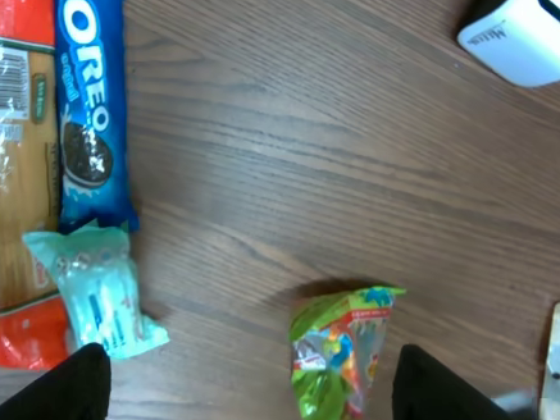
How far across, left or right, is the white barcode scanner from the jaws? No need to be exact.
218 mm to the right

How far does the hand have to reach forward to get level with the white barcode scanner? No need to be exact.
266 mm

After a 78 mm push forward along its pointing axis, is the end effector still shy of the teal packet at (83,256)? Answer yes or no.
Yes

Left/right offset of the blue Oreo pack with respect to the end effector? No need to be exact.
106 mm to the left

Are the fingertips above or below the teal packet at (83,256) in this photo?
Below

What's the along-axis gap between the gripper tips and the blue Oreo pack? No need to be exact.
221 mm

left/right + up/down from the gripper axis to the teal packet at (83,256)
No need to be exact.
116 mm to the left, 83 mm down

